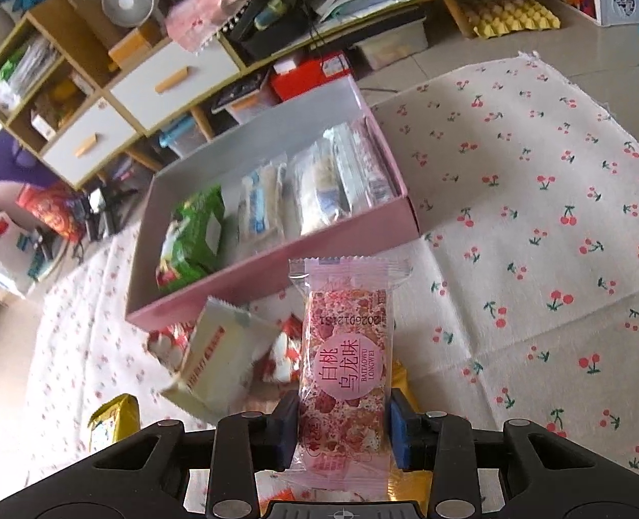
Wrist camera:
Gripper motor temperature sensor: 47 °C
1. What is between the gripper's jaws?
A pink snack bar in a clear wrapper is between the jaws.
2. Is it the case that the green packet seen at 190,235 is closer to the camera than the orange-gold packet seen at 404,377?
Nope
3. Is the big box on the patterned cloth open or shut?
The box is open at the top.
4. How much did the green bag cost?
The photo can't tell us that.
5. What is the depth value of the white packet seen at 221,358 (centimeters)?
24.6 centimetres
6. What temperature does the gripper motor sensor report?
47 °C
